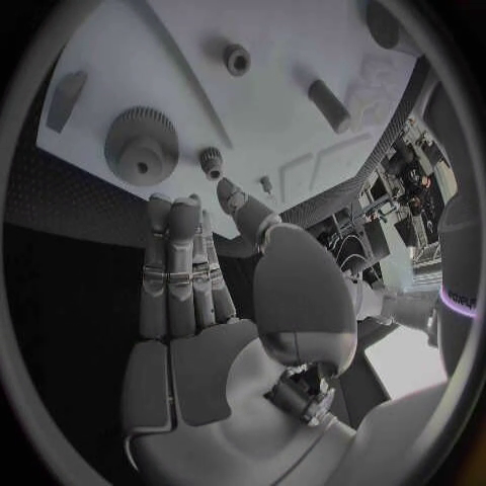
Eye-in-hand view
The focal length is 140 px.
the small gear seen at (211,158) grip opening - 0.8 in
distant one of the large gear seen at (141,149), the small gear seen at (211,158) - the small gear
